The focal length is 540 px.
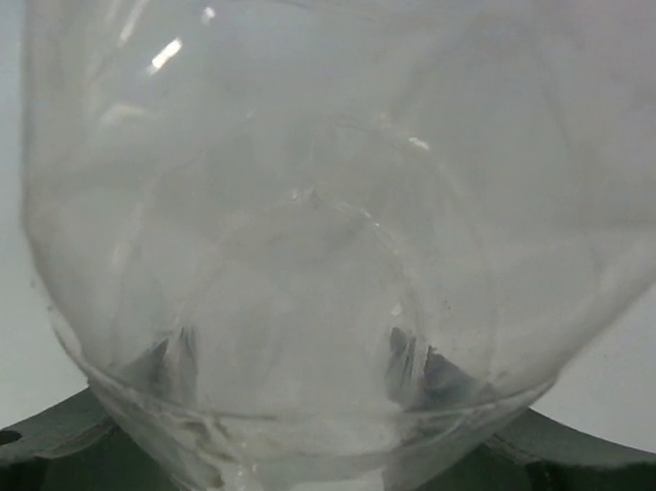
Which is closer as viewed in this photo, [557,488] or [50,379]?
[557,488]

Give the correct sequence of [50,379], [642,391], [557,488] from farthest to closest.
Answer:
[642,391], [50,379], [557,488]

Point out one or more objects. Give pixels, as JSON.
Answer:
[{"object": "colourless clear bottle", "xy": [360, 225]}]

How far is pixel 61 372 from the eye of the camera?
0.303 metres

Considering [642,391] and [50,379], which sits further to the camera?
[642,391]

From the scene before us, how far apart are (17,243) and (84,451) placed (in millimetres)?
318

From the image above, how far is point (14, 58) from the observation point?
405 millimetres

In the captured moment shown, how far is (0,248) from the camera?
0.331 m

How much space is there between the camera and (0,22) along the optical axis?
1.374 ft

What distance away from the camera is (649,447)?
0.369 metres

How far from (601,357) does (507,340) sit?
76 millimetres

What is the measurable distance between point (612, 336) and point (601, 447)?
14.83 inches

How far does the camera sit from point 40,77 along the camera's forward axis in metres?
0.393

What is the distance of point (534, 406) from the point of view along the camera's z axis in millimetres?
365

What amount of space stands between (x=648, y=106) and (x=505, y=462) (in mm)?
561

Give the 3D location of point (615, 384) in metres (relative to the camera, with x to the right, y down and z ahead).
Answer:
(0.205, 0.100, 0.387)

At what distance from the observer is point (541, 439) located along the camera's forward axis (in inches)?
2.99

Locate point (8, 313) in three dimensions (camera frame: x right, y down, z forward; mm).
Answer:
(-195, 41, 313)
